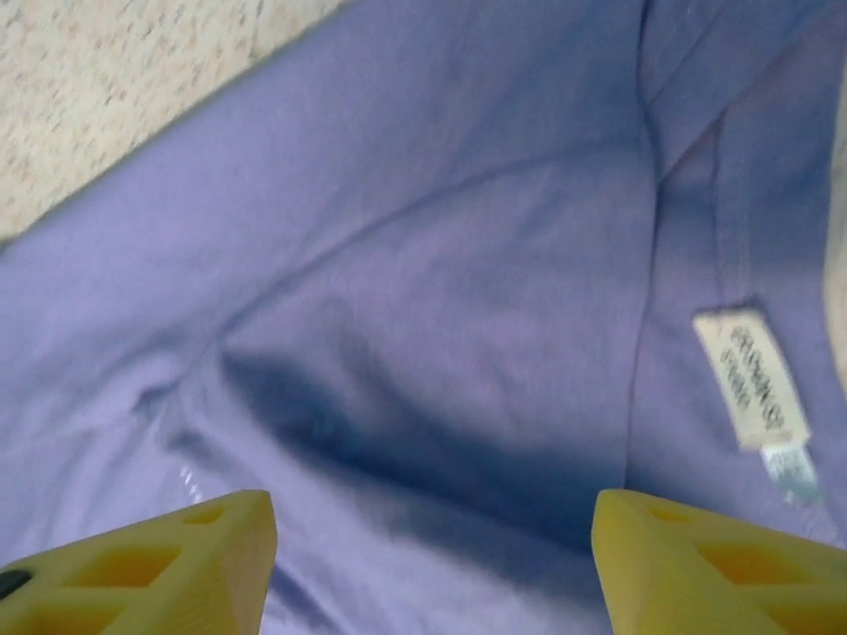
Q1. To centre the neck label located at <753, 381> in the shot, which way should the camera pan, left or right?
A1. Right.

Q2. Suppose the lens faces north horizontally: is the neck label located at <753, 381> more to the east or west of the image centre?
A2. East.

